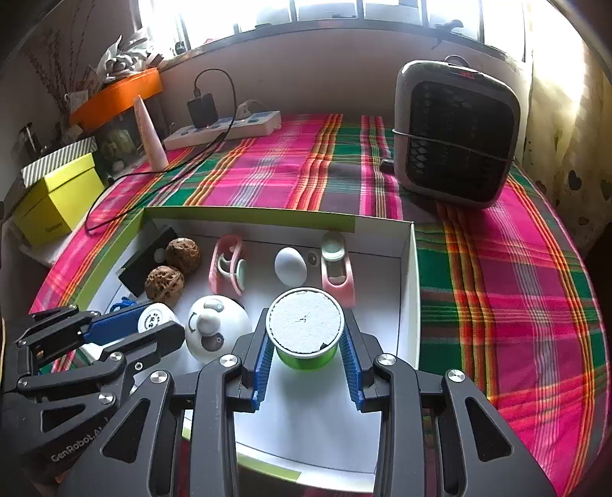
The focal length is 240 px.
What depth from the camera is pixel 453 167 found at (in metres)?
0.165

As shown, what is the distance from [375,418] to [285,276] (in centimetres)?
10.1

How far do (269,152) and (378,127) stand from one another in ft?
0.650

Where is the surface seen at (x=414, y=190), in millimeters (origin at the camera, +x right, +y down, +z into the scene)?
(107, -63, 204)

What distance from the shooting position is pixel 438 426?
0.056 metres

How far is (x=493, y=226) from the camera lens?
0.175 m

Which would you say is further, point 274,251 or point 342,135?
point 342,135

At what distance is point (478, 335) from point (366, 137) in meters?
0.307

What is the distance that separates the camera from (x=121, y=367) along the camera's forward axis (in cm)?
7.5

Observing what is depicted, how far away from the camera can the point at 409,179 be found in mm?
195

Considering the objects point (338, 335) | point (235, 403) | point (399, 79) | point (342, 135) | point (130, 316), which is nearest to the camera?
point (235, 403)

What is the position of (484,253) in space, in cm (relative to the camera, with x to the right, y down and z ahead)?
(15.3, -0.2, 15.7)

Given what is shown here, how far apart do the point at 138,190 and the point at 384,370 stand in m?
0.407

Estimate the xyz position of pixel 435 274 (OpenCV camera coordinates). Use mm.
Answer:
(95, 13, 152)

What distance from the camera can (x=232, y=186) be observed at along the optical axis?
25.4 cm

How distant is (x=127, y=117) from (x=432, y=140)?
609 mm

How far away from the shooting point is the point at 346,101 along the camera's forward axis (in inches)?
16.64

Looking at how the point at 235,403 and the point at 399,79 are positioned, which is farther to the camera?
the point at 399,79

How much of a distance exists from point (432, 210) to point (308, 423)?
0.651 ft

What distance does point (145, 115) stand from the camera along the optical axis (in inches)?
10.43

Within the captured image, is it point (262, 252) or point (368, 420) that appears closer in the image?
point (368, 420)

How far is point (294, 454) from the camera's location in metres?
0.089

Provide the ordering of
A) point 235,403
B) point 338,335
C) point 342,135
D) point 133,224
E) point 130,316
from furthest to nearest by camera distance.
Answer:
point 342,135, point 133,224, point 130,316, point 338,335, point 235,403
